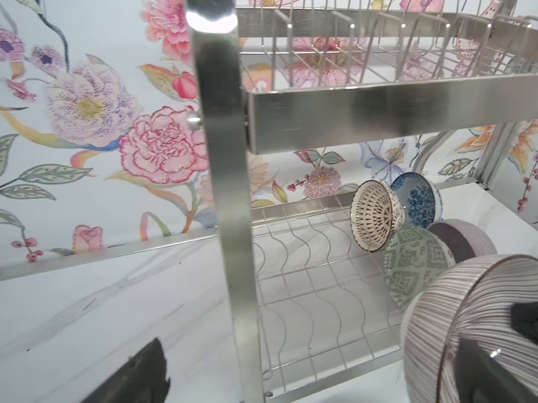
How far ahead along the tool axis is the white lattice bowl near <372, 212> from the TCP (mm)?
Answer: 395 mm.
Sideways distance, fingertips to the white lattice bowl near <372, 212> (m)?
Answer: Best guess: 0.12 m right.
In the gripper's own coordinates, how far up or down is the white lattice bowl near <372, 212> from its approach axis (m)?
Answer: Move 0.18 m down.
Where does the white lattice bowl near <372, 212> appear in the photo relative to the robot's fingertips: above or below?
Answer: In the photo, the white lattice bowl near <372, 212> is above the robot's fingertips.
